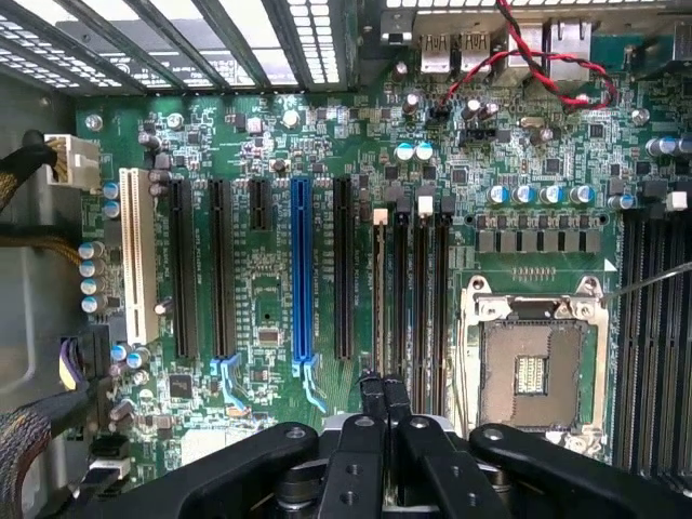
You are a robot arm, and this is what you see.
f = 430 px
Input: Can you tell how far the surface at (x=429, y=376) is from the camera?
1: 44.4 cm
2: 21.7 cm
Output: 2
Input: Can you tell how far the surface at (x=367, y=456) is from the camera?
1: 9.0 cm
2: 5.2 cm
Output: 1
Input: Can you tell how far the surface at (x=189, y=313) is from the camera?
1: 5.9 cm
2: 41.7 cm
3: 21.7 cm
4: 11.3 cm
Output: 3
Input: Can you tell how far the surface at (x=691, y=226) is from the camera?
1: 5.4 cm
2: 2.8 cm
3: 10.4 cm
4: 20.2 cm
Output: 4
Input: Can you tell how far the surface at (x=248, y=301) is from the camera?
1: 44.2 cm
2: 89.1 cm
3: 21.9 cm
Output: 3
